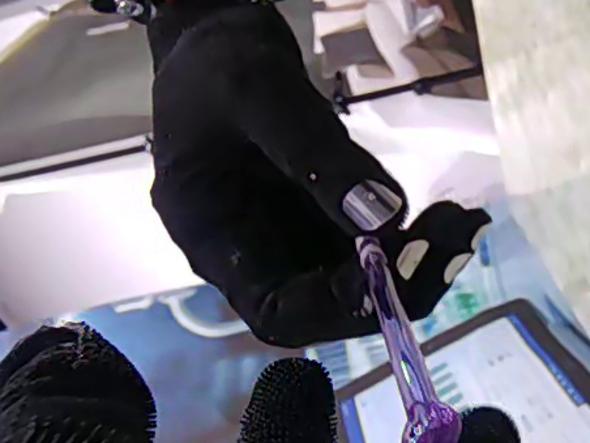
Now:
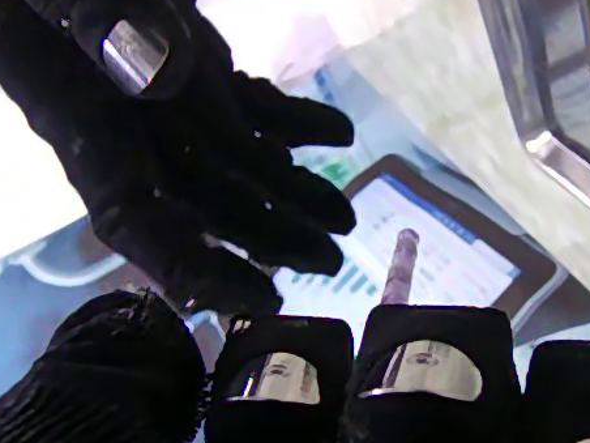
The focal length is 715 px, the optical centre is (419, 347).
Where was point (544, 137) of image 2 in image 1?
out of view
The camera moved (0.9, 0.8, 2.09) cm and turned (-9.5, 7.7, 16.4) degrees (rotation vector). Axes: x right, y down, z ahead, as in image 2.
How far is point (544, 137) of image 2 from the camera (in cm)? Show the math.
In image 1: out of view, so can't triangulate
Estimated depth ≈ 49.9 cm
